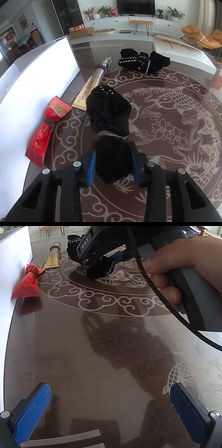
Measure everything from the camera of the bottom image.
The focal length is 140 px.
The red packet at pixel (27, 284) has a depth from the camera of 18 centimeters.
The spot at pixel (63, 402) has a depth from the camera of 11 centimeters.
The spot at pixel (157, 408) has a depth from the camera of 12 centimeters.
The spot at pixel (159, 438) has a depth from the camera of 10 centimeters.
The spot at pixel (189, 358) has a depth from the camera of 15 centimeters.
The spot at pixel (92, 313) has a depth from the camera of 18 centimeters.
